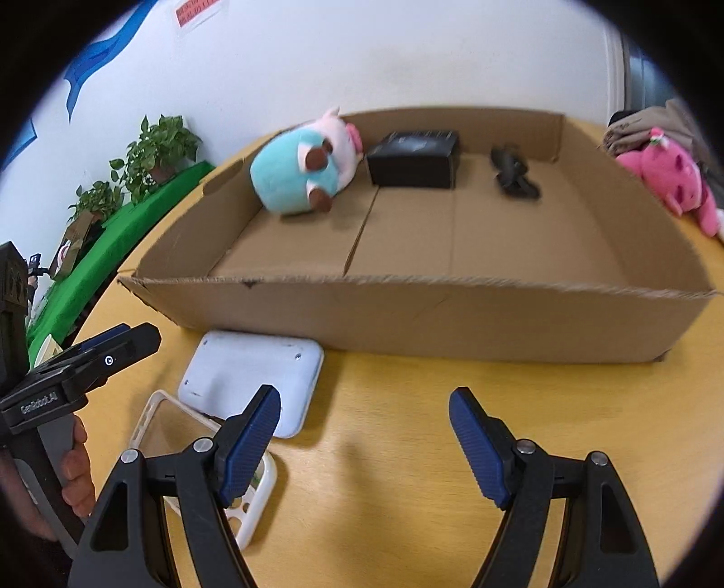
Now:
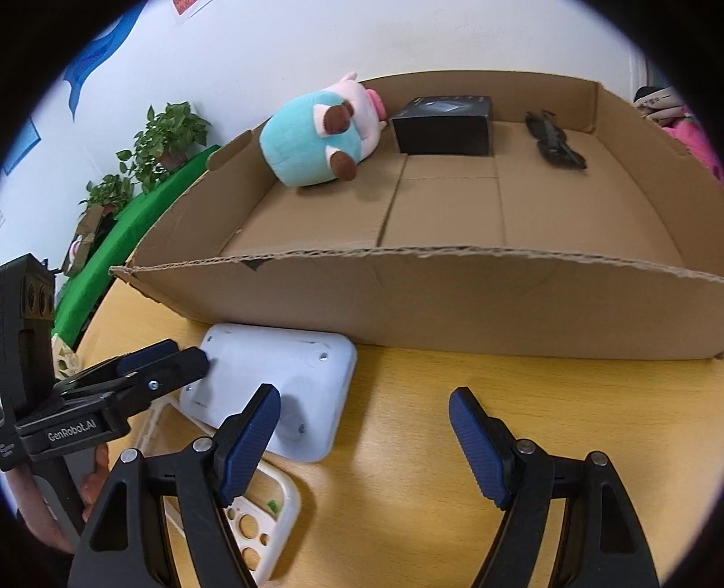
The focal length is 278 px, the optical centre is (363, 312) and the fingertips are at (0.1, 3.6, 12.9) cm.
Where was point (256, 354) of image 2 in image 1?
[243, 355]
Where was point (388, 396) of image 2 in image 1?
[350, 389]
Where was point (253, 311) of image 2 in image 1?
[240, 320]
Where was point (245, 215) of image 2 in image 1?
[234, 237]
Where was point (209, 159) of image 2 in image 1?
[203, 183]
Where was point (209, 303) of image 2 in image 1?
[201, 313]
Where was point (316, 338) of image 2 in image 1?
[292, 342]
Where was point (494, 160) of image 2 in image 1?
[454, 193]
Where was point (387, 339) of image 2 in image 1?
[349, 344]
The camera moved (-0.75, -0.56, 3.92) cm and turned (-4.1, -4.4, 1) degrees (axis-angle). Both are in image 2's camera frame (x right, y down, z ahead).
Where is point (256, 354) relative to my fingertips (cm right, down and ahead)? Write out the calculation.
In image 1: (243, 355)
Lens distortion: small
With the camera's turn undone = (243, 355) rotated by (4.1, 4.4, -1) degrees = (269, 336)
Disparity in y = 336 - 354 = -18 px
Pixels from centre = 336 - 312 = 24 px
Depth = (focal length · move down - pixels from centre · move ahead) / disparity = (278 · (-0.56) - 24 · 3.92) / (-18) = (-155.68 - 94.08) / (-18) = -249.76 / (-18) = 13.9 cm
Right of the camera ≈ -5.7 cm
Down from the camera ≈ 2.2 cm
From the fingertips = (right, down, depth) - fingertips = (-5.7, 2.2, 13.9) - (0.1, 3.6, 12.9) = (-5.8, -1.4, 1.0) cm
Between the fingers? no
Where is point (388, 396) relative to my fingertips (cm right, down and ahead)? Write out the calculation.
In image 1: (350, 389)
Lens distortion: small
With the camera's turn undone = (350, 389) rotated by (4.1, 4.4, -1) degrees = (373, 368)
Disparity in y = 368 - 396 = -28 px
Pixels from centre = 368 - 312 = 56 px
Depth = (focal length · move down - pixels from centre · move ahead) / disparity = (278 · (-0.56) - 56 · 3.92) / (-28) = (-155.68 - 219.52) / (-28) = -375.2 / (-28) = 13.4 cm
Right of the camera ≈ 1.3 cm
Down from the camera ≈ 4.2 cm
From the fingertips = (right, down, depth) - fingertips = (1.3, 4.2, 13.4) - (0.1, 3.6, 12.9) = (1.2, 0.6, 0.5) cm
Between the fingers? yes
